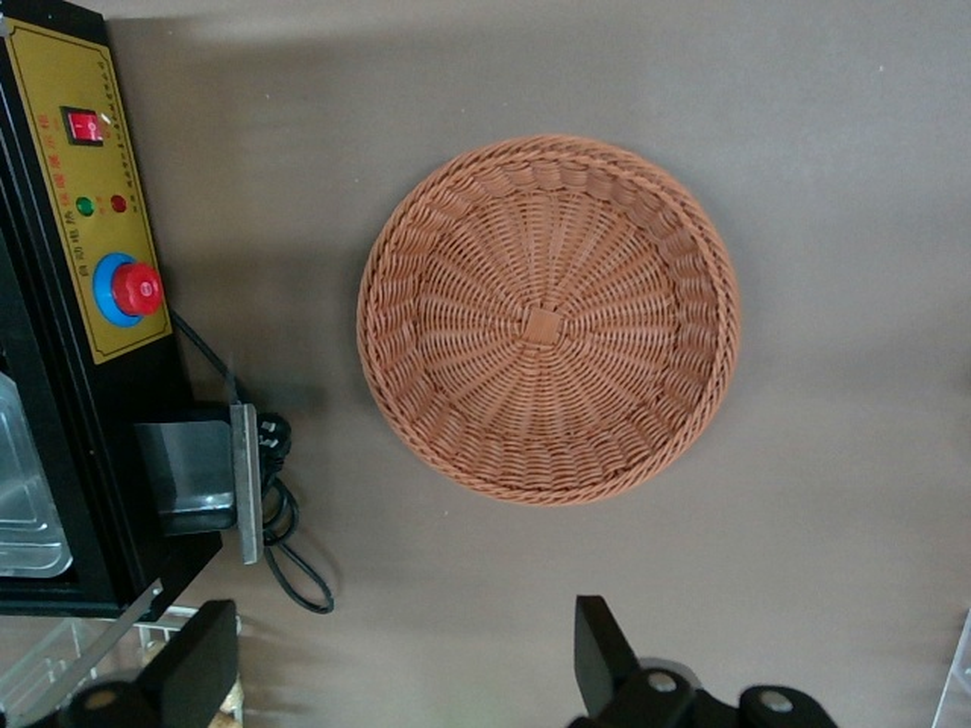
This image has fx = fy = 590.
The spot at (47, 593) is 14cm above the table.
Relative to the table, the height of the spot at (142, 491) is 10cm.
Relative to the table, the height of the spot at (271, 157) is 0cm.
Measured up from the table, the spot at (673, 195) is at 6cm.
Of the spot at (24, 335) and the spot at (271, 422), the spot at (24, 335) is higher.
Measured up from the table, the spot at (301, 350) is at 0cm.
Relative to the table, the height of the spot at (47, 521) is 13cm.
